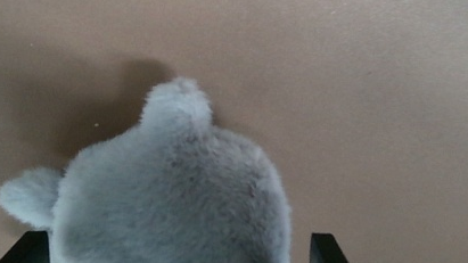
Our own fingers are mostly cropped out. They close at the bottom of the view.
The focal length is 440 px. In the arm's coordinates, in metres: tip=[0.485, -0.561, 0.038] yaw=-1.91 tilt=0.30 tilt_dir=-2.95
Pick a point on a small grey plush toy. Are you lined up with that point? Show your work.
Small grey plush toy: at (166, 216)
Where the gripper would land: (179, 258)
Error right in the picture ≈ -0.004 m
Error up in the picture ≈ 0.027 m
Picture right, in the arm's axes = (cos(yaw), sin(yaw)) = (cos(-1.91), sin(-1.91)) = (-0.333, -0.943)
Picture up, in the arm's axes = (-sin(yaw), cos(yaw)) = (0.943, -0.333)
Move = error right · picture right + error up · picture up = -0.004 · (-0.333, -0.943) + 0.027 · (0.943, -0.333) = (0.027, -0.005) m
Goal = tip + move = (0.485, -0.561) + (0.027, -0.005) = (0.512, -0.566) m
Distance to move = √(0.027² + (-0.005)²) = 0.027 m
Lined up (within 0.02 m)? 0.027 ≥ 0.02, so no
